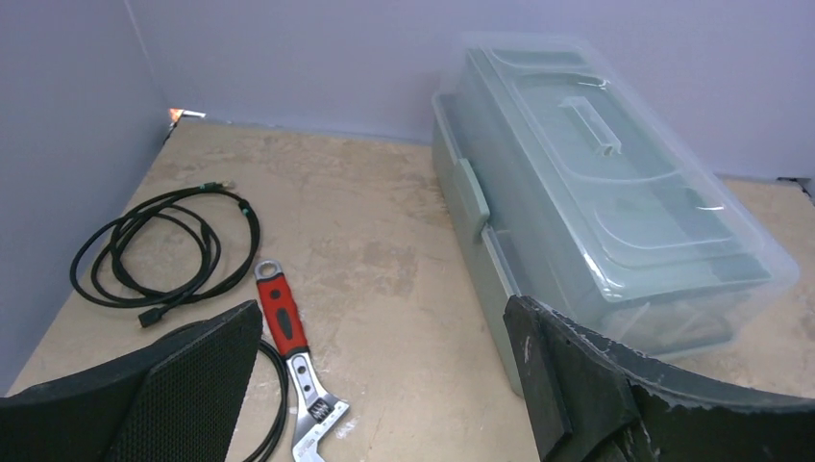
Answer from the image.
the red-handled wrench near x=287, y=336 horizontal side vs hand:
left
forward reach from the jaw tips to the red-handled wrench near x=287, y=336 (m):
0.135
